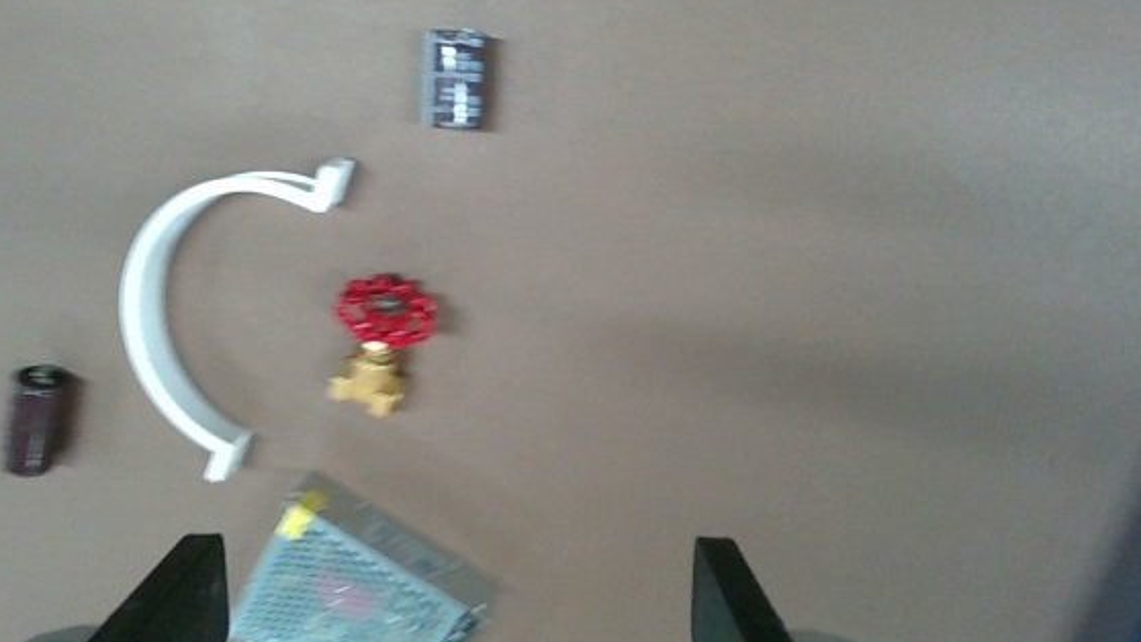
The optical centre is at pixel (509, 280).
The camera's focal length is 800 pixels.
Operator: What are the camera-frame x, y, z coordinates of the curved white plastic clip, in metres? The axes are x right, y down, z forward.
Robot: (-0.205, 0.017, 0.447)
Operator: Suppose the camera sits at the origin with axes x right, y down, z forward. Where, in metres, is the small dark cylindrical electrolytic capacitor?
Robot: (-0.279, 0.083, 0.463)
Operator: What is the 3D position of the red-handled brass valve relative to the camera, given as x, y, z in metres with axes x right, y down, z forward?
Robot: (-0.062, 0.028, 0.393)
